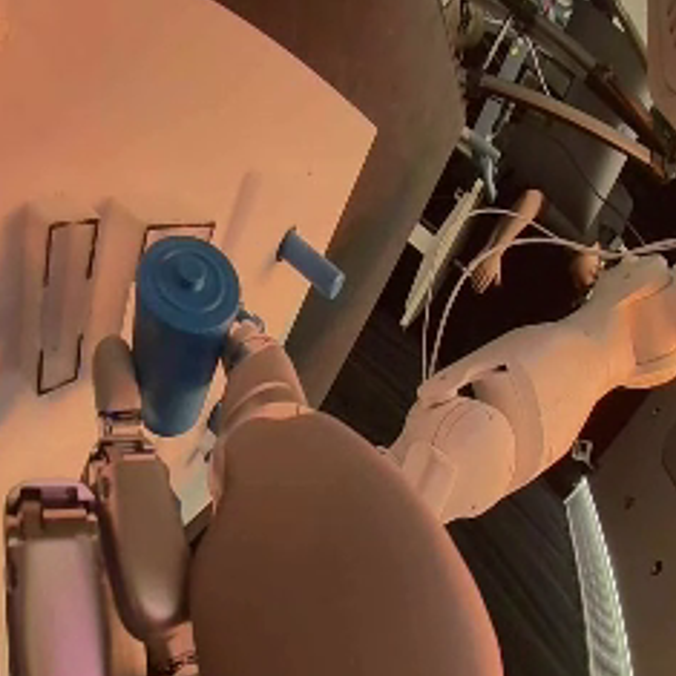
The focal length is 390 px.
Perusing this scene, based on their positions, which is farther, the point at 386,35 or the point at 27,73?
the point at 386,35

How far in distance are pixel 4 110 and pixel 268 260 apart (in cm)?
18.1

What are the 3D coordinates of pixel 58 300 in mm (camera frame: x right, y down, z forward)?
(-86, -14, 102)

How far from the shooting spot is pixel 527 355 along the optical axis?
38.7cm

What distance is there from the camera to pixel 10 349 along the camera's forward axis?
0.100m

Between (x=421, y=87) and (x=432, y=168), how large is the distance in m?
0.245

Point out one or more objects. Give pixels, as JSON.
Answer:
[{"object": "short blue cylinder", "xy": [179, 329]}]

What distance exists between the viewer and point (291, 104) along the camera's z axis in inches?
7.73

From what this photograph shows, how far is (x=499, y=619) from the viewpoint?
1526 millimetres

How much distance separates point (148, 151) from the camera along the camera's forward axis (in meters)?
0.125

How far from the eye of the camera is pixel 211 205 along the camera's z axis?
0.569 feet

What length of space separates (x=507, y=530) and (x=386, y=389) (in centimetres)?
92.2

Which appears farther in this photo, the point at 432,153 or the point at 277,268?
the point at 432,153

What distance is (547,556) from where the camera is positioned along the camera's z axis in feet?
7.122

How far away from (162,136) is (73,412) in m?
0.106

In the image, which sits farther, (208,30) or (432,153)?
(432,153)

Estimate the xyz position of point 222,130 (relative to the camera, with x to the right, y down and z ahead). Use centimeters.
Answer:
(-4.4, -7.3, 15.8)

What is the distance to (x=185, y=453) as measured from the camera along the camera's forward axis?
28.6cm
